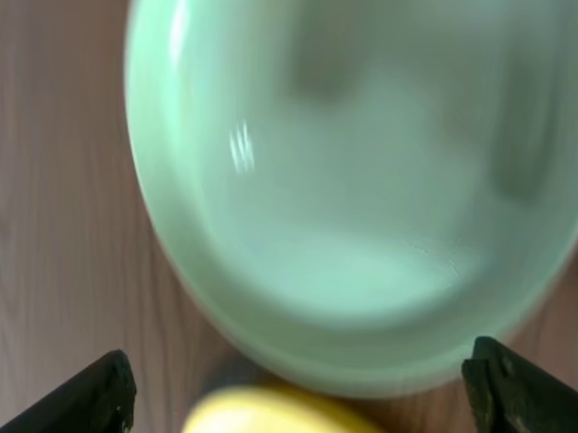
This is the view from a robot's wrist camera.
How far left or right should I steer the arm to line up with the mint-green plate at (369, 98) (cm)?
right by 2.6 centimeters

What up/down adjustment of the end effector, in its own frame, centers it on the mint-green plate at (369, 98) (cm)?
up by 4.3 centimeters

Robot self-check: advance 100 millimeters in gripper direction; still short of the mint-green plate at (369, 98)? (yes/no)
no

